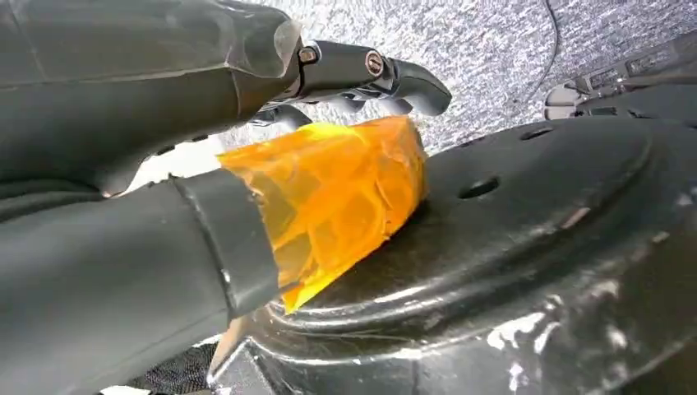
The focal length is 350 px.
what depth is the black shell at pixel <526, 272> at 5.6 cm.
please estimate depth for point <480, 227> 6.5 cm.
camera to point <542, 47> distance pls 88.3 cm.
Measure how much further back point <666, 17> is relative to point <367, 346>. 66.3 cm.
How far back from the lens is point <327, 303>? 7.2 cm.
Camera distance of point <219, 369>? 8.8 cm.
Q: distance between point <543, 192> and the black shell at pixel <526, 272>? 1.9 cm.
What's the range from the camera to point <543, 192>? 6.7 cm.
